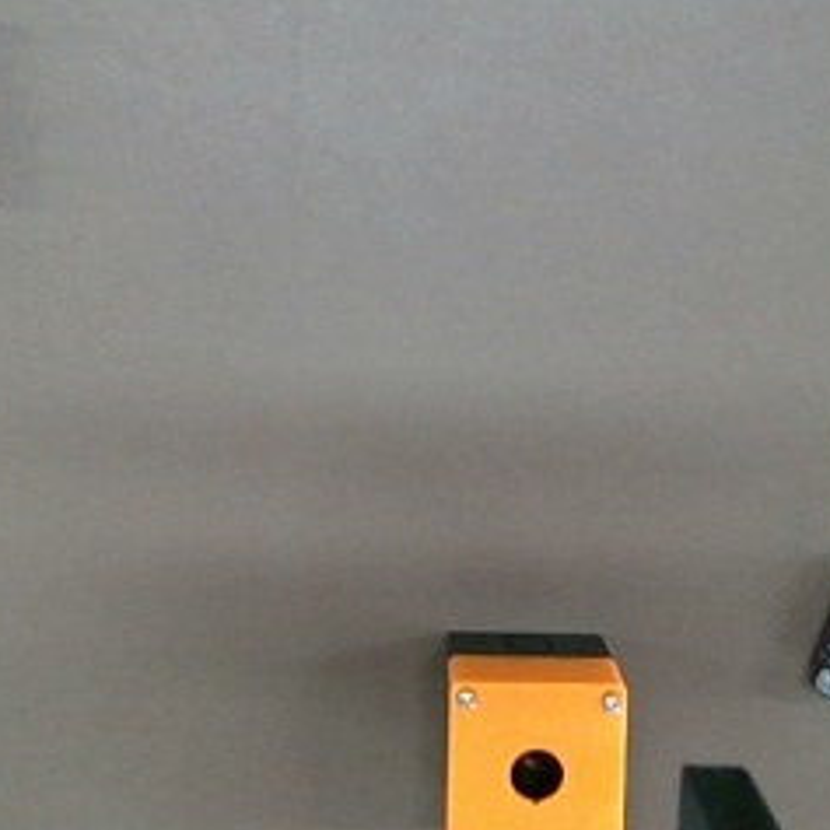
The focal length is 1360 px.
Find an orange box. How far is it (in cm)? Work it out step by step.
Pixel: (534, 702)
Edge pixels: (450, 751), (625, 751)
Apparent size = 625 - 450 = 175 px
Physical size ≈ 7.1 cm
Distance from the camera = focal length * physical size / apparent size = 1360 * 7.1 / 175 = 55.2 cm
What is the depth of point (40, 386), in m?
0.60
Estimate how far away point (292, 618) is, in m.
0.61
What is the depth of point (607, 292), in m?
0.59
